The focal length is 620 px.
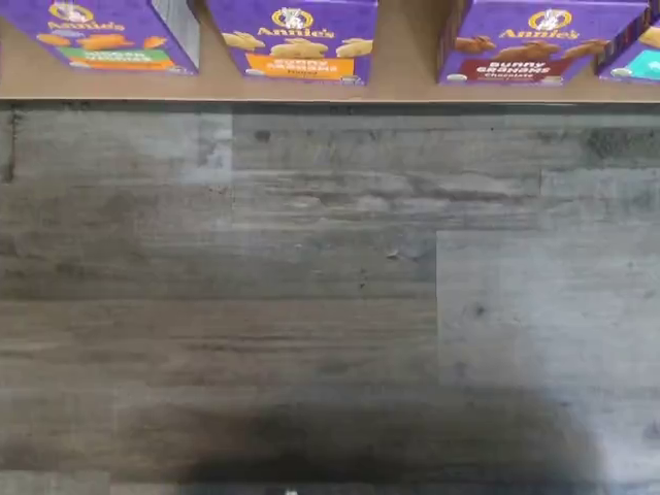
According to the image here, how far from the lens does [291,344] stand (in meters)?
0.743

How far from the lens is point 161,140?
755mm

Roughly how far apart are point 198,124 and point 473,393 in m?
0.462

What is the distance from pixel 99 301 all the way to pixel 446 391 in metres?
0.427

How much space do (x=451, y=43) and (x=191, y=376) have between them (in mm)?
469

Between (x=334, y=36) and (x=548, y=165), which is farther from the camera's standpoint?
(x=548, y=165)

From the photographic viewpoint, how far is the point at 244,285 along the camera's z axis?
746 millimetres

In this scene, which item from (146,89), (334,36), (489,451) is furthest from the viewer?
(489,451)

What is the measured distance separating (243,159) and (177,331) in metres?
0.221

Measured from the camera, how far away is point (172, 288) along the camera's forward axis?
0.747 meters

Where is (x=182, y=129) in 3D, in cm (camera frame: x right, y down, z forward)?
(-19.0, -15.7, 75.5)

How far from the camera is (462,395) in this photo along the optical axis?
73.8cm

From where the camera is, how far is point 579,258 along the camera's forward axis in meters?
0.745

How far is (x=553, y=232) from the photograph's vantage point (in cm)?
74.6

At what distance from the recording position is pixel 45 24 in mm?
548

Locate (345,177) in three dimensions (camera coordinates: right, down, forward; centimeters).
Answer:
(0.9, -9.8, 75.1)

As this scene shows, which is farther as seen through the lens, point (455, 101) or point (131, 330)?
point (131, 330)

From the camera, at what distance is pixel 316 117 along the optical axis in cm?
75.5

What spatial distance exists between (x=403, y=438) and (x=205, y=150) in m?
0.418

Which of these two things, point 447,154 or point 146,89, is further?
point 447,154

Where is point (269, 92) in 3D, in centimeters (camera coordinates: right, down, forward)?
(-7.6, -18.3, 68.5)

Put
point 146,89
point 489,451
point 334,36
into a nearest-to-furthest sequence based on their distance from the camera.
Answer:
1. point 334,36
2. point 146,89
3. point 489,451

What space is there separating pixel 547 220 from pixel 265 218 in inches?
13.30
